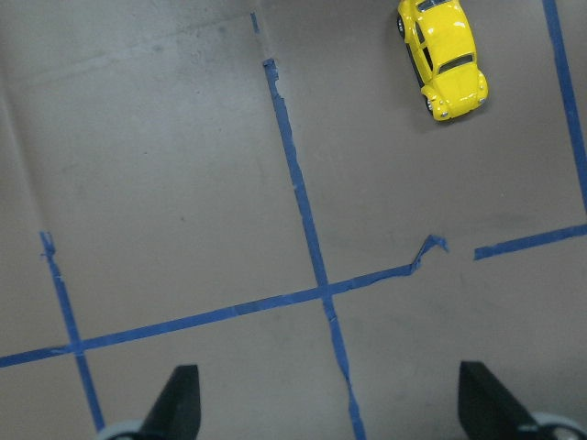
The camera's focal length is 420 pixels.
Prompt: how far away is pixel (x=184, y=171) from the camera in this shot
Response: Approx. 38.4 cm

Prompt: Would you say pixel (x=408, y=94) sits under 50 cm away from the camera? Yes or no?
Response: Yes

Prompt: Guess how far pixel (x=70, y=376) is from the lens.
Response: Approx. 40.8 cm

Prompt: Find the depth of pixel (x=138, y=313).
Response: Approx. 39.8 cm

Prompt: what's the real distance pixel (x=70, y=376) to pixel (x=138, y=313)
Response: Approx. 9.6 cm

